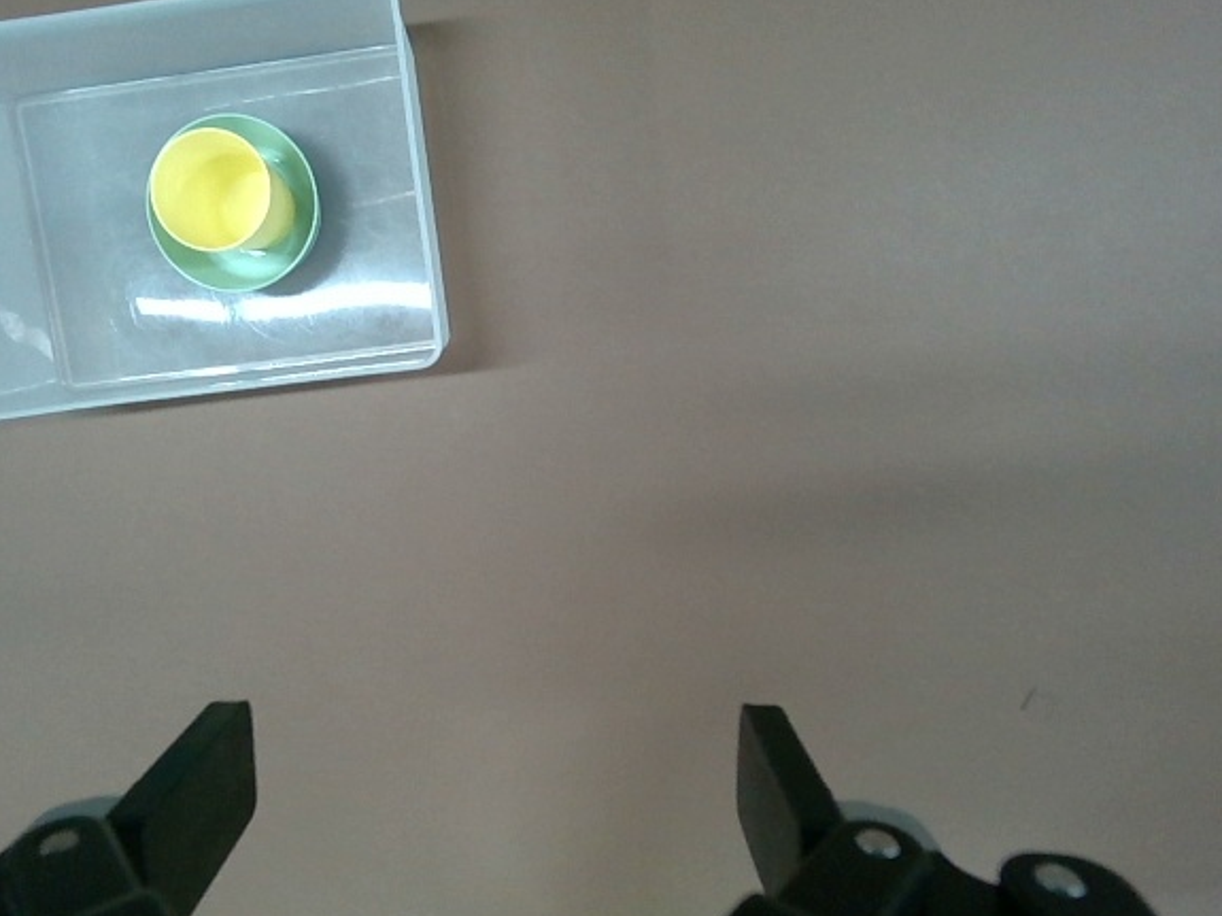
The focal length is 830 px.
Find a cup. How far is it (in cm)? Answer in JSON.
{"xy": [217, 198], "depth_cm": 54.9}
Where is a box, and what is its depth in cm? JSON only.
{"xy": [35, 124], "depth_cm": 59.8}
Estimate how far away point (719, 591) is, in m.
0.630
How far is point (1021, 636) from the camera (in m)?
0.628
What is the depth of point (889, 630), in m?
0.631
